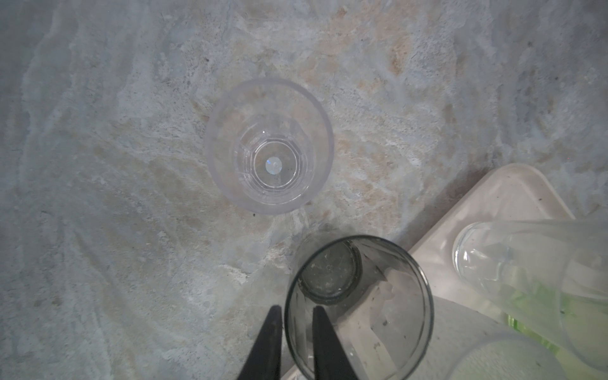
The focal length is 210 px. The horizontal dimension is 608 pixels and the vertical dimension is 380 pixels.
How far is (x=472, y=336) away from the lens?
0.106m

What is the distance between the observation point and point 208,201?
0.575 ft

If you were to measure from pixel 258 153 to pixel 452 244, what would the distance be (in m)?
0.183

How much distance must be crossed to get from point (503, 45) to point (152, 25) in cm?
30.6

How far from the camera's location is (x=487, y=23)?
194mm

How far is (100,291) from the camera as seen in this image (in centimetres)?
16.9

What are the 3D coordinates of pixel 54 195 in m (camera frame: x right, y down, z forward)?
(-0.192, 0.001, 0.167)

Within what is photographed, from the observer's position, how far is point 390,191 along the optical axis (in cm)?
18.6

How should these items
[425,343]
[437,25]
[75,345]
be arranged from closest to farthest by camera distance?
[425,343] → [75,345] → [437,25]

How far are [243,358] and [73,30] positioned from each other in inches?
11.04

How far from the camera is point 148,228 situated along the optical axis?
0.172m

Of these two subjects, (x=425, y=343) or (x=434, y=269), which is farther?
(x=434, y=269)

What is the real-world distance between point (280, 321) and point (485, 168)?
219 mm

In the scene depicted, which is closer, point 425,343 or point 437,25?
point 425,343

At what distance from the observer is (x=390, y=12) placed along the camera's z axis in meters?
0.187

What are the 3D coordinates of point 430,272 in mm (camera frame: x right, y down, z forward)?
(114, 63, 185)

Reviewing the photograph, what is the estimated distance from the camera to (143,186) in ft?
0.563
